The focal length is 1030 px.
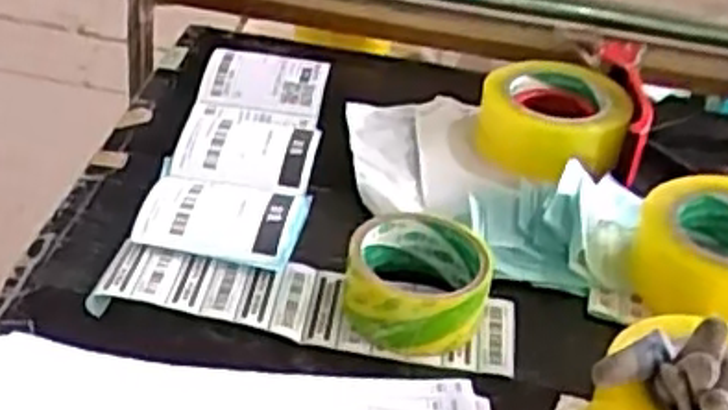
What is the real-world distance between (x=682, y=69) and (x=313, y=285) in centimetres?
47.6

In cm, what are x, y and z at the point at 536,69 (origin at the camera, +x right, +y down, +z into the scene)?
(14.2, -11.2, 86.3)

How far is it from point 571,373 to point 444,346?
79 mm

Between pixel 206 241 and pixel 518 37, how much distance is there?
16.80 inches

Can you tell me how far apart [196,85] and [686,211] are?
1.338ft

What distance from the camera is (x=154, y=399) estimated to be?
0.571 m

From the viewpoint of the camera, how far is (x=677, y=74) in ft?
3.210

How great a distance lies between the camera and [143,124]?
2.672ft

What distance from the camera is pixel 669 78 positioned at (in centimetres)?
99.5

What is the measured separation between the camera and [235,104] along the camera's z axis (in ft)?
2.788

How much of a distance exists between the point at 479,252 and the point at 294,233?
13.1 cm

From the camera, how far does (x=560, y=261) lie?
71.3 centimetres

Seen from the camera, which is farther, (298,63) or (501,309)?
(298,63)

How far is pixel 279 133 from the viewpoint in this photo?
81.7 centimetres

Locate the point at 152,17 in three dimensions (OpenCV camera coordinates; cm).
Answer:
(-20.4, -18.0, 99.7)

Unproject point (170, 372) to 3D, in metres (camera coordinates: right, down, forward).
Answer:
(-0.112, 0.097, 0.591)

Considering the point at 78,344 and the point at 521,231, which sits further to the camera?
the point at 521,231

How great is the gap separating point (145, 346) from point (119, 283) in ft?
0.173

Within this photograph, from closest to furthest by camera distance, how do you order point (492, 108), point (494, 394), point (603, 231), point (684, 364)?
point (684, 364) → point (494, 394) → point (603, 231) → point (492, 108)

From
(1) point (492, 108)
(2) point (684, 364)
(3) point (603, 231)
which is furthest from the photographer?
(1) point (492, 108)

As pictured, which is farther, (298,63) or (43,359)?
(298,63)

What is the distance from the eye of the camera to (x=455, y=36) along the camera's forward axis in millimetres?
973

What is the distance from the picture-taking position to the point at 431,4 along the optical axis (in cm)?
95.7
